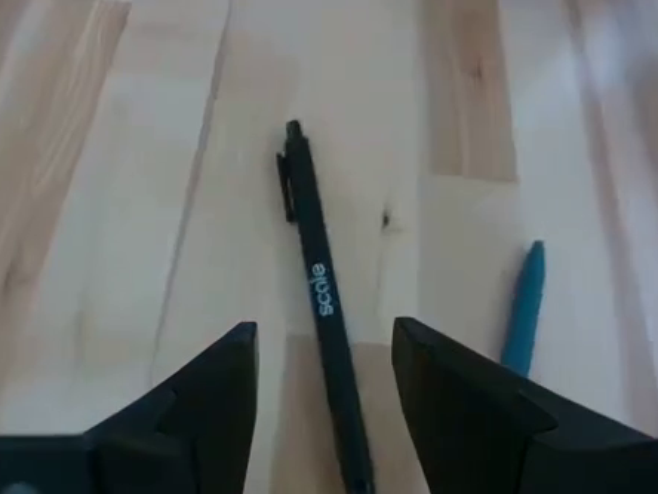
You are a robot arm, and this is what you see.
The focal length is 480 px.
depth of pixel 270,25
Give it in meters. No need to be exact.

0.23 m from the camera.

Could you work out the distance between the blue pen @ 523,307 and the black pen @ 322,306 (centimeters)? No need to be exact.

Just about 8 cm.

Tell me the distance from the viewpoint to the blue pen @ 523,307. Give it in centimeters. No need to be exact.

Somewhere near 18 cm.

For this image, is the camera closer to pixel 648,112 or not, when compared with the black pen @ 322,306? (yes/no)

No

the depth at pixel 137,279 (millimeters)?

I'd say 164 mm.

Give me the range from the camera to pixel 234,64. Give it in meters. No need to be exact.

0.21 m, roughly.

